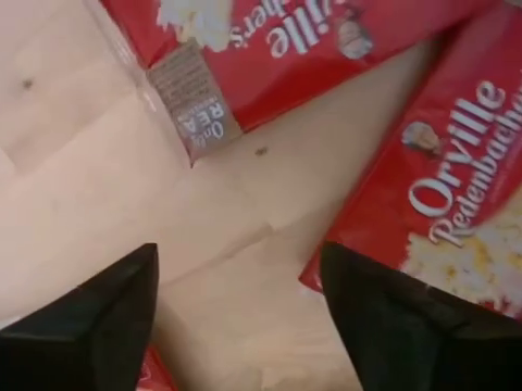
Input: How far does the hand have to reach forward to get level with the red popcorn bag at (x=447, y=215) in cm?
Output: I'd say 3.5 centimeters.
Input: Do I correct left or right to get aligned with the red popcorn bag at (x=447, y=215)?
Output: Pretty sure it's right.
